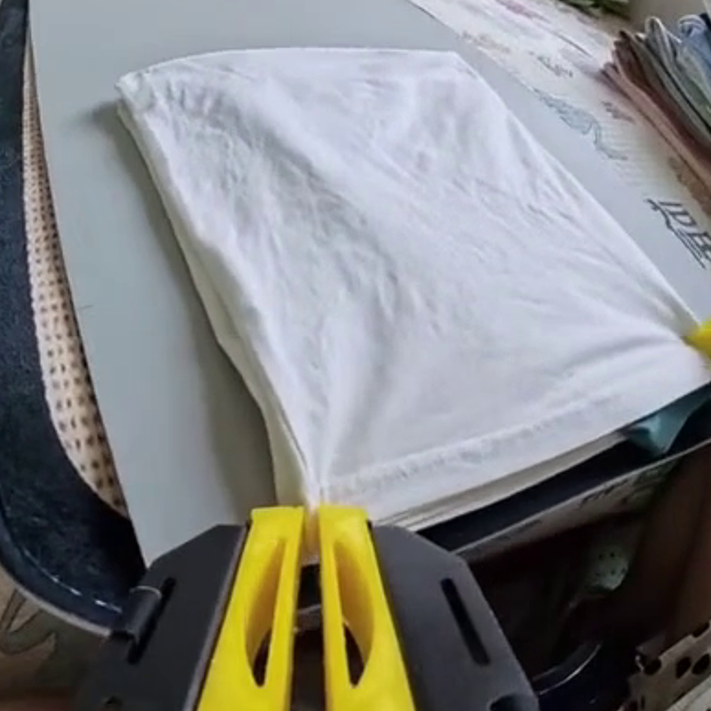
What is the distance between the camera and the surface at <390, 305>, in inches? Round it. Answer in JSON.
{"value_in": 16}
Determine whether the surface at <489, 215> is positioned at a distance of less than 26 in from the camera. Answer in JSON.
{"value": true}
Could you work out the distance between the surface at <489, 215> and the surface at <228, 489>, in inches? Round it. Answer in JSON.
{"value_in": 15}
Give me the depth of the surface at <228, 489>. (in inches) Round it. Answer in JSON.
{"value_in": 12}
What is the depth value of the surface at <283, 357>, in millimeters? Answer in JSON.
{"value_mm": 369}
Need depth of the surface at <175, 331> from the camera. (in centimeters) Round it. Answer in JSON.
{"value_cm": 37}
